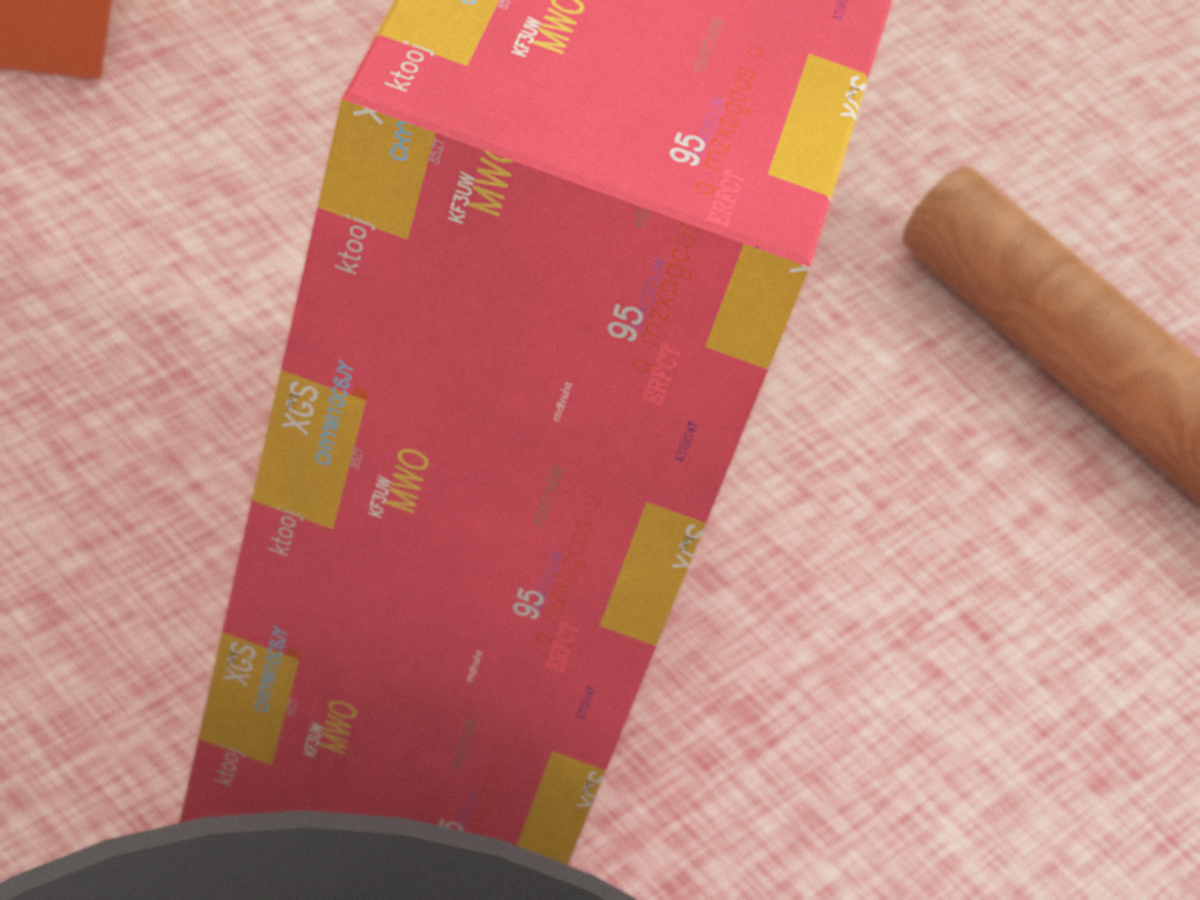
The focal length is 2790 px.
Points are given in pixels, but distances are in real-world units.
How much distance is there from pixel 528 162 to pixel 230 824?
111mm

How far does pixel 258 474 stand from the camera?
413 mm

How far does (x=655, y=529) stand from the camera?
1.314 ft

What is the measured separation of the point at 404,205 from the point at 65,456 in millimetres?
220

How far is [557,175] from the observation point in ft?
1.185

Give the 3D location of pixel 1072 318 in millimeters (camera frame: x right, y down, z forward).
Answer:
(109, -30, 643)

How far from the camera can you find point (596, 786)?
1.453 feet

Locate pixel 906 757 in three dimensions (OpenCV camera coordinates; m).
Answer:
(0.063, 0.063, 0.570)

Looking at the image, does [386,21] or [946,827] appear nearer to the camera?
[386,21]

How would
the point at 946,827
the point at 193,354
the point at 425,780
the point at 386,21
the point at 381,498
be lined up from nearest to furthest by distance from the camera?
the point at 386,21, the point at 381,498, the point at 425,780, the point at 946,827, the point at 193,354

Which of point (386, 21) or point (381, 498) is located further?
point (381, 498)

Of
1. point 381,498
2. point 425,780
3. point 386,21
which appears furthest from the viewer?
point 425,780

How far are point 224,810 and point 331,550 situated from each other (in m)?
0.072

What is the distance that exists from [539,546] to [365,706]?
0.172 feet

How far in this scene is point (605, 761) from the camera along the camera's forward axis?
1.438 ft

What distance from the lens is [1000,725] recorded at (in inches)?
22.93

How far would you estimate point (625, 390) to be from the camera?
0.384 metres

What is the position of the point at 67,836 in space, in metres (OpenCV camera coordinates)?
(-0.097, 0.071, 0.510)

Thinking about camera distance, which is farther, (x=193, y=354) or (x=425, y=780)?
(x=193, y=354)

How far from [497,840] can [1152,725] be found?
0.222m

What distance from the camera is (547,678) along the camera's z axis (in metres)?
0.428

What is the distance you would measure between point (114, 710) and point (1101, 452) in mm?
243

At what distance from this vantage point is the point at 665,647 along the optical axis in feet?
1.887
